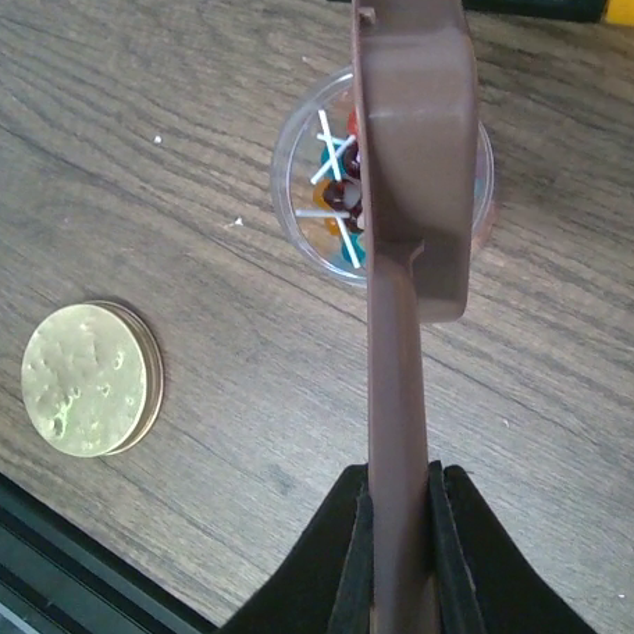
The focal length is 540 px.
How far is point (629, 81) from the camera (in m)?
0.23
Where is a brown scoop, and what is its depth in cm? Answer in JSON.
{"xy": [413, 52], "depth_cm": 10.0}
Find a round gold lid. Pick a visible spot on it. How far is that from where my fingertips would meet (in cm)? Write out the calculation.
Where the fingertips would meet: at (402, 497), depth ≈ 9.5 cm
Round gold lid: at (92, 360), depth ≈ 28.7 cm
Forward = object depth - fingertip depth = 28.7 - 9.5 = 19.2 cm
Right of the fingertips ≈ -16.2 cm
Down from the fingertips ≈ -0.3 cm
Distance = √(forward² + right² + down²) = √(19.2² + (-16.2)² + (-0.3)²) = 25.1 cm
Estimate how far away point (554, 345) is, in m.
0.24
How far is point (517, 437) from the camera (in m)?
0.24
